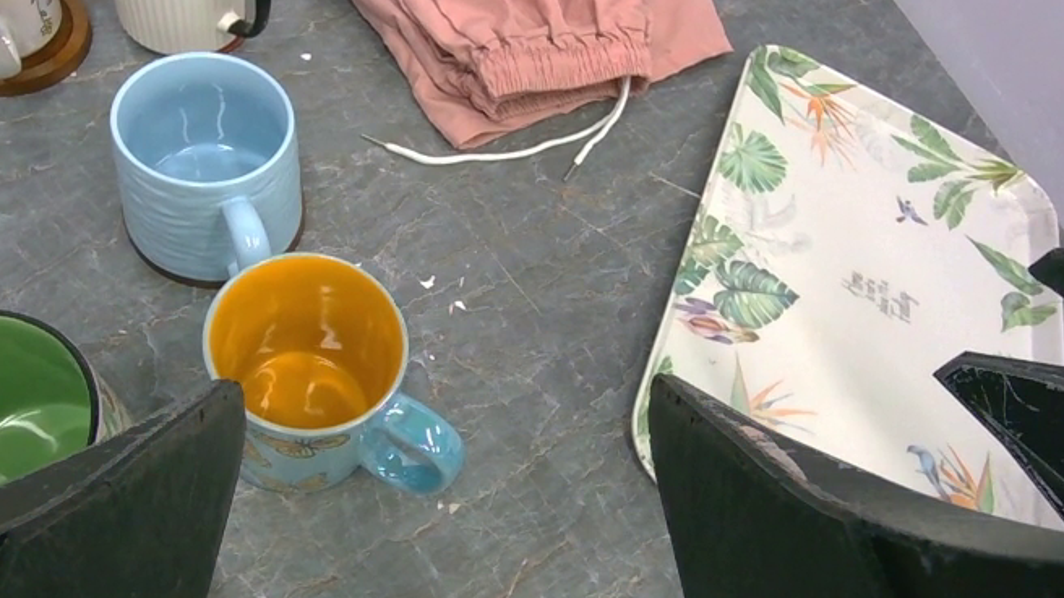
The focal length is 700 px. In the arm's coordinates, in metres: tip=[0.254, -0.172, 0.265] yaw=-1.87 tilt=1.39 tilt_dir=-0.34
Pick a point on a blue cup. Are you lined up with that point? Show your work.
Blue cup: pixel (205, 130)
Going straight down, the gripper lands at: (341, 572)
Error right in the image ≈ -0.100 m
Error up in the image ≈ 0.229 m
Image right, in the arm's axes = (cos(yaw), sin(yaw)) = (cos(-1.87), sin(-1.87)) = (-0.295, -0.956)
Image up, in the arm's axes = (-sin(yaw), cos(yaw)) = (0.956, -0.295)
Move = error right * image right + error up * image up = -0.100 * (-0.295, -0.956) + 0.229 * (0.956, -0.295) = (0.248, 0.028) m
Target = tip + move = (0.254, -0.172) + (0.248, 0.028) = (0.502, -0.144) m
Distance to move = sqrt(0.248^2 + 0.028^2) = 0.250 m
Lined up (within 0.02 m)? 0.250 >= 0.02, so no
